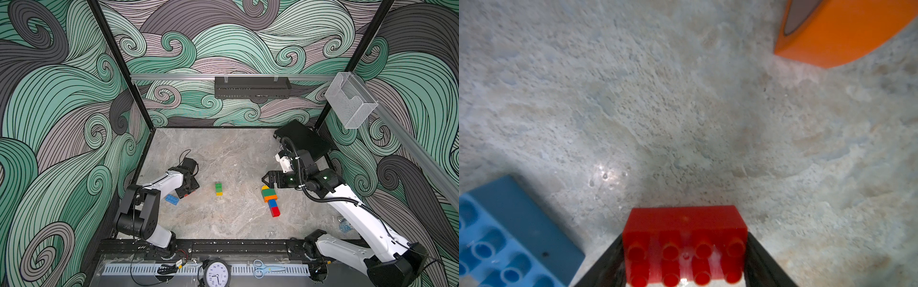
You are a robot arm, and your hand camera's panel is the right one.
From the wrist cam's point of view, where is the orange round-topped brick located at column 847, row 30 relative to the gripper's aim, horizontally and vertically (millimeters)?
Right by 61 mm; up by 98 mm.
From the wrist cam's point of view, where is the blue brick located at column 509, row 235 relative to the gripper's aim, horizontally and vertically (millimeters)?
Left by 87 mm; up by 16 mm.
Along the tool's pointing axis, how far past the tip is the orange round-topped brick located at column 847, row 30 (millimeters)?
11 mm.
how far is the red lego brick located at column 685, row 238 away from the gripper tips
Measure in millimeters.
17 mm.
